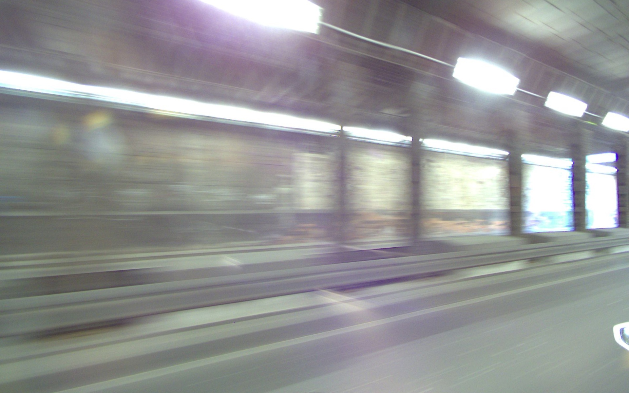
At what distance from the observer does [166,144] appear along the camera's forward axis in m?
9.48

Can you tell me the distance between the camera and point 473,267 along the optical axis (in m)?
6.22

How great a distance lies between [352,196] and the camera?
5190 millimetres

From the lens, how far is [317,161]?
12221mm

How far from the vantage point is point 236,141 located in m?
10.5

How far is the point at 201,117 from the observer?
32.4 ft

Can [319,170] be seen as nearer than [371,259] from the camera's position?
No

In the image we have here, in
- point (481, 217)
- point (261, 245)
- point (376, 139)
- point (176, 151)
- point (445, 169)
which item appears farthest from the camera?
point (481, 217)

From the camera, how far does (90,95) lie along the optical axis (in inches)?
133

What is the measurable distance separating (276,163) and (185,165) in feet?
9.87

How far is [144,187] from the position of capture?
9.18 meters

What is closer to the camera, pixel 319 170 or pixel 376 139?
pixel 319 170

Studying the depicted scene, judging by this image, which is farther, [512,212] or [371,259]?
[512,212]

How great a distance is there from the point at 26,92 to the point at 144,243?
177 inches

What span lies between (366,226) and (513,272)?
695 cm

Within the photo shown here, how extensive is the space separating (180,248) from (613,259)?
39.7ft

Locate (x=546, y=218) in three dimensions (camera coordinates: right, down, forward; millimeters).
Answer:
(14713, 1224, 20700)

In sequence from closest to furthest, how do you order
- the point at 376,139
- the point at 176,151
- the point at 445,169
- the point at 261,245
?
the point at 176,151 → the point at 261,245 → the point at 376,139 → the point at 445,169

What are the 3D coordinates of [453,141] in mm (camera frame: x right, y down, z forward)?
(6524, -2623, 15411)

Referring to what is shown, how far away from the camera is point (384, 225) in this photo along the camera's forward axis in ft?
44.9

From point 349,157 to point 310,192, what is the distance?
6950 millimetres

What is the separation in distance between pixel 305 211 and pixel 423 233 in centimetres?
624

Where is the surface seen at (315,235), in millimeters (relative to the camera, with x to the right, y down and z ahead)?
(-55, 1295, 11931)
